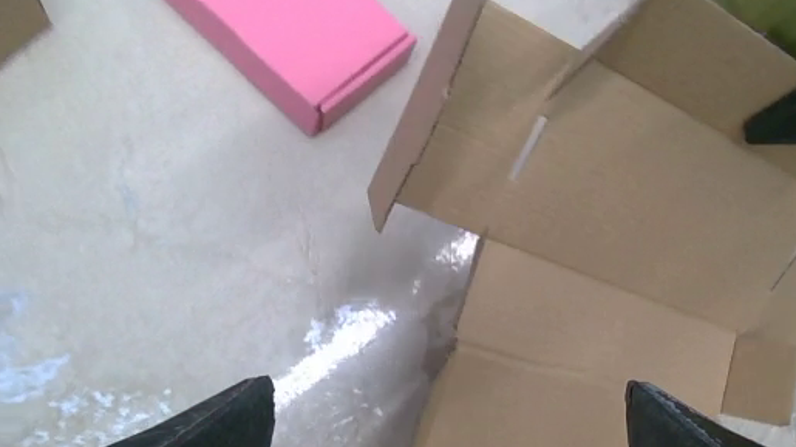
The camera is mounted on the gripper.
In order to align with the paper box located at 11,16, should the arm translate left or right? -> Left.
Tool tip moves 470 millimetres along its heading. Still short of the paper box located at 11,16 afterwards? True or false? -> False.
